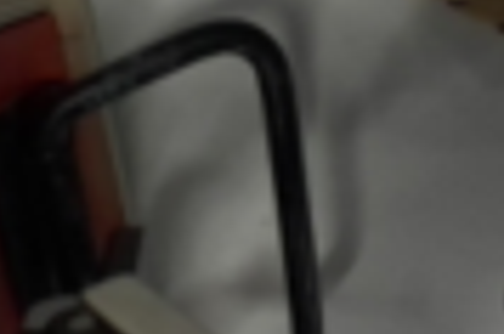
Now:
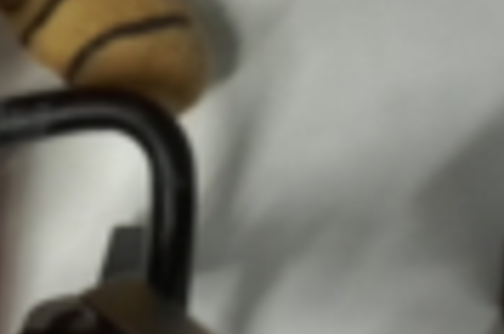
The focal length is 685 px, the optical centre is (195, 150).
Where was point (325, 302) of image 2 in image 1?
out of view
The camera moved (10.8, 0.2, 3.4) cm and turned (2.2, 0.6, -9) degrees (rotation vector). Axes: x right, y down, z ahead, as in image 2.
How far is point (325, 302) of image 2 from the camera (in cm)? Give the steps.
In image 1: out of view, so can't triangulate
Estimated depth ≈ 16.0 cm
